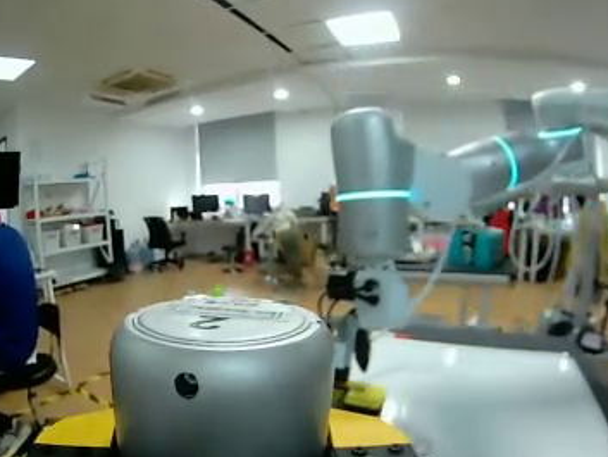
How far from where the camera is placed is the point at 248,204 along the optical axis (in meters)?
5.541

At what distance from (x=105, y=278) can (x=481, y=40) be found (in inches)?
219.28

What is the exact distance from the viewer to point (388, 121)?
0.459m

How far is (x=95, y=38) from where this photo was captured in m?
2.564

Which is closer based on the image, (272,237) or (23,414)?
(23,414)

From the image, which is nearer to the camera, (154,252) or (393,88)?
(393,88)

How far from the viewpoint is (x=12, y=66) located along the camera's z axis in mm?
2458

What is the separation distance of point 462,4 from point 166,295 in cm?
420.5

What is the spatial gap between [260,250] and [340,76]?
267.1 cm

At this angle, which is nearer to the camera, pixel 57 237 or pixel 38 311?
pixel 38 311

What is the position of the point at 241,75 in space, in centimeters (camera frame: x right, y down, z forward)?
(-69.9, -192.3, 423.0)

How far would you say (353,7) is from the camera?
2666 millimetres

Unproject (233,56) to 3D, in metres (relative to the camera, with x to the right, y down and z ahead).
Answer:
(-0.681, -1.873, 3.583)

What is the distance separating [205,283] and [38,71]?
3268 millimetres

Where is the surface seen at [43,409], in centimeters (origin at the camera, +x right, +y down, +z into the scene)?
(-137.6, 99.0, 143.0)

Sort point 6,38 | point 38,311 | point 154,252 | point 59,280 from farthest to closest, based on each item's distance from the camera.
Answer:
1. point 154,252
2. point 59,280
3. point 6,38
4. point 38,311

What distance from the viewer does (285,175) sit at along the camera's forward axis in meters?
5.459

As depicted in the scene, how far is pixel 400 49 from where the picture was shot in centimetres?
351.4

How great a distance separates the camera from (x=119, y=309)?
10.843ft

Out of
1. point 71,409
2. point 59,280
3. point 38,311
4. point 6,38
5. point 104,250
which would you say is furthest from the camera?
point 104,250

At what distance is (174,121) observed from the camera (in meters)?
5.522

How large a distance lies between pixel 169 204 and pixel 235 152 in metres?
1.385

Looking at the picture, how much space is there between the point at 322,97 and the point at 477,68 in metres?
2.263
